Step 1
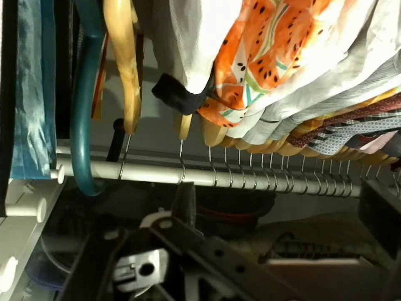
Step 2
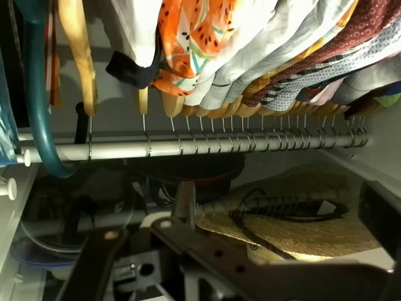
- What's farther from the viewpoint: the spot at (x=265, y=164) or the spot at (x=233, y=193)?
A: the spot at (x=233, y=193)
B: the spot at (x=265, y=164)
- B
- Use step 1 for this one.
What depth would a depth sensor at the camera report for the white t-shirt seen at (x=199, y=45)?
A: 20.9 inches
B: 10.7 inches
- B
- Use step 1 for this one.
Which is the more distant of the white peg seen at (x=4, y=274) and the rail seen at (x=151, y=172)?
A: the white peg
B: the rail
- B
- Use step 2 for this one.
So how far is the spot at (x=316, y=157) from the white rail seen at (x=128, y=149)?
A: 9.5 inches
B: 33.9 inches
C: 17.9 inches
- C
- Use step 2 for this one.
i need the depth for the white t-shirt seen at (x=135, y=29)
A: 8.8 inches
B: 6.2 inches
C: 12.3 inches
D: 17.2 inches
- C
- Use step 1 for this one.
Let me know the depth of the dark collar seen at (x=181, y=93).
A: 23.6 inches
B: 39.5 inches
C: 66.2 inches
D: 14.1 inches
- D
